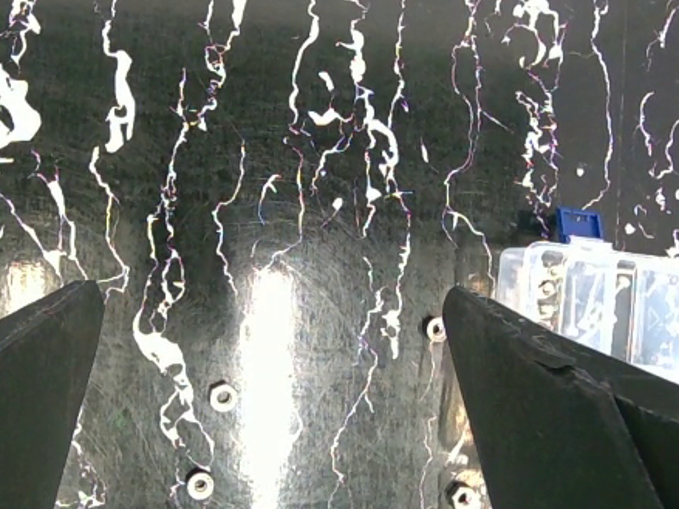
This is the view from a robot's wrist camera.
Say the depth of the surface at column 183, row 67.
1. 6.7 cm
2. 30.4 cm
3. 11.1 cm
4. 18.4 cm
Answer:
2
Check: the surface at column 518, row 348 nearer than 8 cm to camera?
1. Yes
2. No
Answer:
2
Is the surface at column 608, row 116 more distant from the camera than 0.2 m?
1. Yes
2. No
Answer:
1
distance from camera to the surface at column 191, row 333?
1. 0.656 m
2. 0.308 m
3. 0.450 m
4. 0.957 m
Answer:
2
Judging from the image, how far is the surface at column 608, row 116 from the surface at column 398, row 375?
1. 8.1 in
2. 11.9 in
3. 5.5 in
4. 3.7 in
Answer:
1
